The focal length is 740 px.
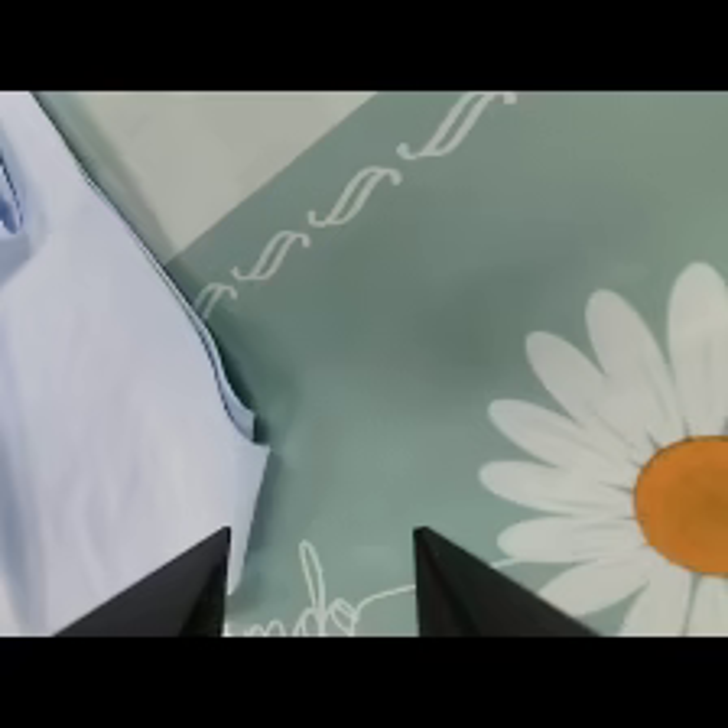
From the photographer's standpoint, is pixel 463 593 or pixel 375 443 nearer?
pixel 463 593

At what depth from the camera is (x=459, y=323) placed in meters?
0.23

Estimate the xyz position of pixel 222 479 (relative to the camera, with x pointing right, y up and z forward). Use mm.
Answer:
(-38, -30, 301)

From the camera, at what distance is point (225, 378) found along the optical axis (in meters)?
0.28

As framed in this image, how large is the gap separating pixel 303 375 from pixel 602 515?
4.26 inches

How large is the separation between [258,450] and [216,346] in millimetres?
42

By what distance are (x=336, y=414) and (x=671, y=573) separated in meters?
0.12

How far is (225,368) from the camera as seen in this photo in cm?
28.2

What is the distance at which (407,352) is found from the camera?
0.785 ft

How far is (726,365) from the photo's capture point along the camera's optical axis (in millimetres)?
188

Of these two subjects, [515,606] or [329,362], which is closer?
[515,606]

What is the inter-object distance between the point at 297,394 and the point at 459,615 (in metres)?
0.13

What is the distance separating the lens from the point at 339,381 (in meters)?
0.26

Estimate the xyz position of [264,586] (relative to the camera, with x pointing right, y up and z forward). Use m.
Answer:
(-0.021, -0.076, 0.311)

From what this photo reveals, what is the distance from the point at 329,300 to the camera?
0.25 metres

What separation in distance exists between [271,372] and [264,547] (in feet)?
0.26

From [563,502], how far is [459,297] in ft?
0.23

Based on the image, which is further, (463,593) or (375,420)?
(375,420)

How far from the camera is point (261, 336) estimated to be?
27.0 cm

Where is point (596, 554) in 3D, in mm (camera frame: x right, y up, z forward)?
(83, -45, 222)

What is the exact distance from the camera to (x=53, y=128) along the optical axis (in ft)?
0.94
